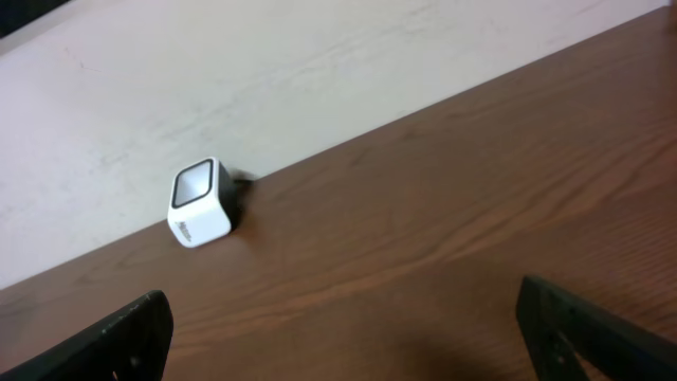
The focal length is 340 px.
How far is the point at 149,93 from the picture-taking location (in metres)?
0.551

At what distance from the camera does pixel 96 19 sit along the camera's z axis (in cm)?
49.7

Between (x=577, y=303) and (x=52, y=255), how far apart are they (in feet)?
3.020

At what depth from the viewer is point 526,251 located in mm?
278

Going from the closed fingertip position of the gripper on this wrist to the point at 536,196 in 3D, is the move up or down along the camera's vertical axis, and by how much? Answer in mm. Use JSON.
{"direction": "up", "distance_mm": 28}

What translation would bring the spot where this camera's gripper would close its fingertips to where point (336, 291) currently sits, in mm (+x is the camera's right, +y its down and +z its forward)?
(2, 64, 238)

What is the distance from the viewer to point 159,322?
9.1 cm

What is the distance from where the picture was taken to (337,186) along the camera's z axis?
0.490m

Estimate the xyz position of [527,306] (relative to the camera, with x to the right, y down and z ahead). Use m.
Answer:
(0.051, 0.031, 0.090)

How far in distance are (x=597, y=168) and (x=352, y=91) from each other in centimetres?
35.7

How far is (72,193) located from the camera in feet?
2.107

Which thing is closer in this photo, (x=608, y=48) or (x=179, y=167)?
(x=608, y=48)

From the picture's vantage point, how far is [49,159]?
605 mm

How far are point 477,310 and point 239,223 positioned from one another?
1.219 ft

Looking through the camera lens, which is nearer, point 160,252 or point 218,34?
point 218,34

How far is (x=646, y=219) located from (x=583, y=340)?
262 millimetres

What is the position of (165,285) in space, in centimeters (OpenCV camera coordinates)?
(-23.6, 13.3, 47.4)

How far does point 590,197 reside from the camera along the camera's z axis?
0.966 ft

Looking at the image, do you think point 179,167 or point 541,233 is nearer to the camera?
point 541,233

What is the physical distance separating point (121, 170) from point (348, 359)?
56.0 cm

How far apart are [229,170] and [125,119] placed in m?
0.188

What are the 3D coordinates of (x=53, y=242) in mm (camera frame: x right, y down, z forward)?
(-581, 111, 700)

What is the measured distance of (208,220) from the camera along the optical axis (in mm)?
494

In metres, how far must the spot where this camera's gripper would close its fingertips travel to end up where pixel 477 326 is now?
0.194

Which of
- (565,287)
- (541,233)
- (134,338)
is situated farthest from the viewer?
(541,233)

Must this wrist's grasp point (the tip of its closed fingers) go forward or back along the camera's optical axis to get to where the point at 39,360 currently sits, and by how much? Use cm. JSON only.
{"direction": "back", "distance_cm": 3.3}

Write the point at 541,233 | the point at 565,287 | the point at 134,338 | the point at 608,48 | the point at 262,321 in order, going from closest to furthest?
1. the point at 134,338
2. the point at 565,287
3. the point at 541,233
4. the point at 262,321
5. the point at 608,48
